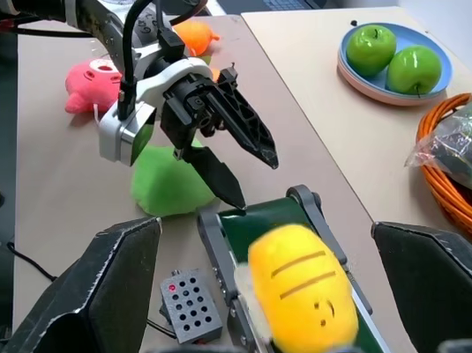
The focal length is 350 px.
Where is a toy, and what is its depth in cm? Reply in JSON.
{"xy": [304, 290], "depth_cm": 24.1}
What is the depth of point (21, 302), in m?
0.31
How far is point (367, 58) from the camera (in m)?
0.54
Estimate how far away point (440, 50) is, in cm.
58.1
